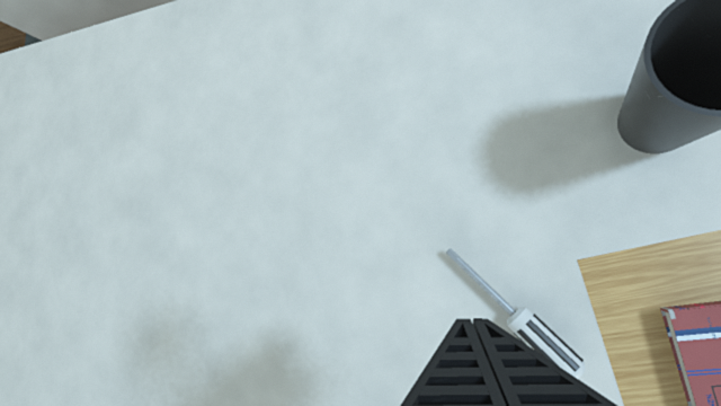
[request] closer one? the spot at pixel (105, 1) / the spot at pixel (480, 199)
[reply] The spot at pixel (480, 199).
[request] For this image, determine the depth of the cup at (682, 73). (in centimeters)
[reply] 28 cm.
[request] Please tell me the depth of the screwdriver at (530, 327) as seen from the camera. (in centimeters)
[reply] 30 cm.
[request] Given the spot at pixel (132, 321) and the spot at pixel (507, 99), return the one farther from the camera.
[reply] The spot at pixel (132, 321).
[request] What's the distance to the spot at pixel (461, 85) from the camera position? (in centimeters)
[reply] 37 cm.
